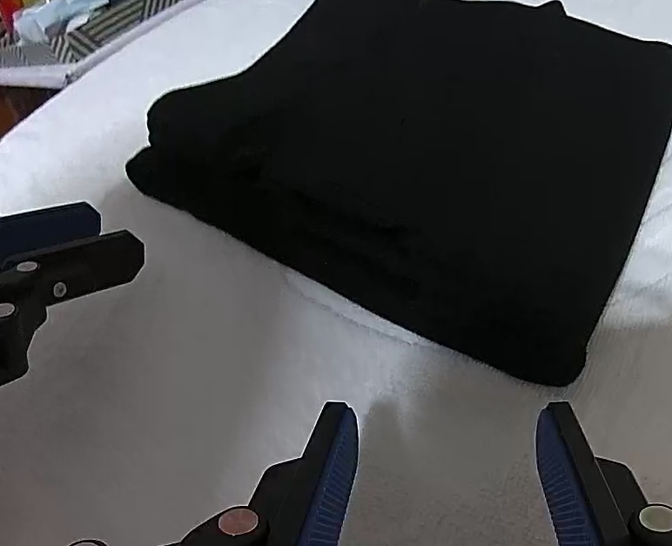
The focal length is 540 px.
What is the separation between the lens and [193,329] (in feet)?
0.605

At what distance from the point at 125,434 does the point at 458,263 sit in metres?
0.121

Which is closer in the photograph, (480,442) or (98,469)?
(480,442)

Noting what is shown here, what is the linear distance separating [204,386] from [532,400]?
0.328 feet

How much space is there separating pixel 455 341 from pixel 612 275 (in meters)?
0.051

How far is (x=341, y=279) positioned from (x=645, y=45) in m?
0.212

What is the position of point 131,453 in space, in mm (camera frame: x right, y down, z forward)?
(-67, 55, 155)

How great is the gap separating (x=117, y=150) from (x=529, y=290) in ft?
0.839

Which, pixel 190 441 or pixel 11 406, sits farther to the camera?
pixel 11 406

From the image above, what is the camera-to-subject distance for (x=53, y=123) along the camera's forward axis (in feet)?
1.211

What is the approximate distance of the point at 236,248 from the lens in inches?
8.20

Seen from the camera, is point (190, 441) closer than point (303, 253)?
Yes

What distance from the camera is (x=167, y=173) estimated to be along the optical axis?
0.784 feet

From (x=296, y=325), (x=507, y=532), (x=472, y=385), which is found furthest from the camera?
(x=296, y=325)

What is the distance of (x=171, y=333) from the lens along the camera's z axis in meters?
0.186

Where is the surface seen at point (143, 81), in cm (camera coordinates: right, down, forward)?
(-15.2, -14.3, 37.4)

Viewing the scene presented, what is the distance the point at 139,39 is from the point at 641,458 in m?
0.523

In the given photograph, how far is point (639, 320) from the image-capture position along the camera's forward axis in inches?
5.65

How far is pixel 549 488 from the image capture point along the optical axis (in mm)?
96

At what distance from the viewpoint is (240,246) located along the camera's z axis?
0.209m

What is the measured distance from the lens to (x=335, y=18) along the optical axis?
29.9cm

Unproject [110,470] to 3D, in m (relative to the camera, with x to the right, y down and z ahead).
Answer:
(-0.074, 0.061, 0.152)

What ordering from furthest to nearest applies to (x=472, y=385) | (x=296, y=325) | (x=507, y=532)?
1. (x=296, y=325)
2. (x=472, y=385)
3. (x=507, y=532)
